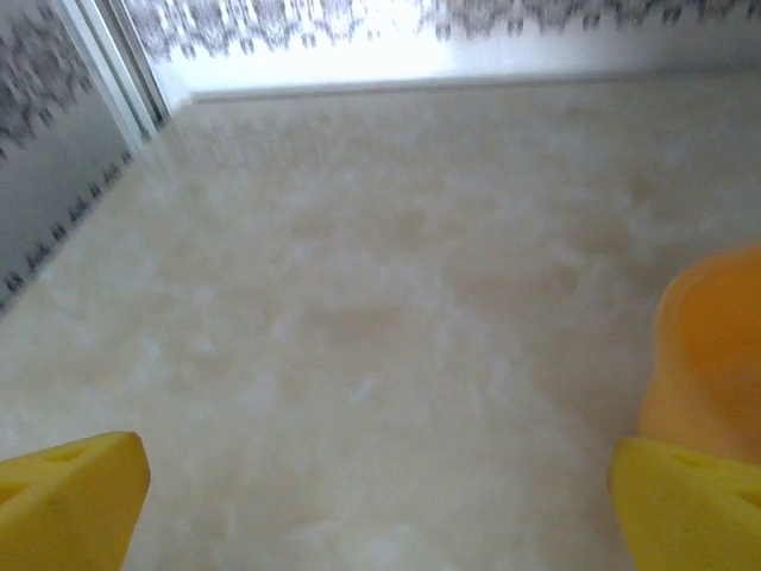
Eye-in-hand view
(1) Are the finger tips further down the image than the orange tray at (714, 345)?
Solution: Yes.
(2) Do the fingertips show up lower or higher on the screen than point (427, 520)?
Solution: The fingertips are higher in the image.
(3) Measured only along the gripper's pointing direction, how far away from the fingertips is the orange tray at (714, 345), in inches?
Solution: About 3.7 in, forward only.
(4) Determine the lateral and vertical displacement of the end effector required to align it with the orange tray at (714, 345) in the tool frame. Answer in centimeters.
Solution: It's 14.0 cm to the right and 3.3 cm down.
